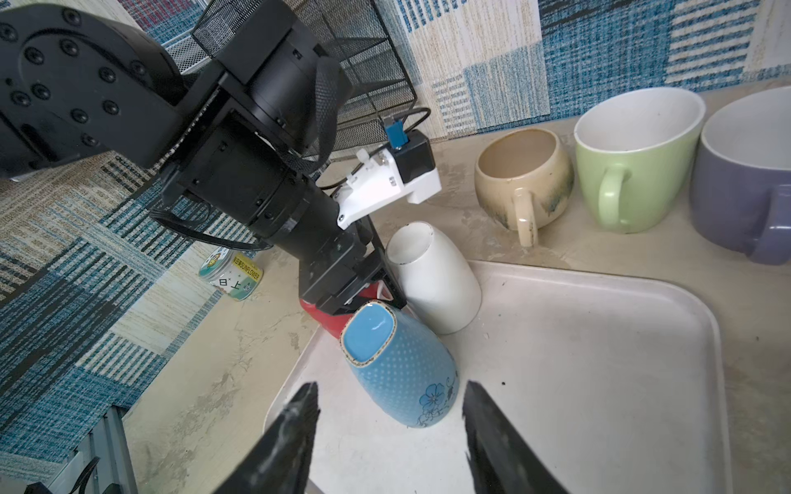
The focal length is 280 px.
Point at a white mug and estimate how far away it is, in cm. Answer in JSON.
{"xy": [432, 278], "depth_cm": 26.6}
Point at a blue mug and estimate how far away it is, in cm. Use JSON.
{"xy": [397, 368], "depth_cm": 22.0}
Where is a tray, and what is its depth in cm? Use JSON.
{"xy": [599, 364], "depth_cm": 22.5}
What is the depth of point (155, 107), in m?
0.150
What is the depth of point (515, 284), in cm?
30.3
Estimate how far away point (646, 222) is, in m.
0.261
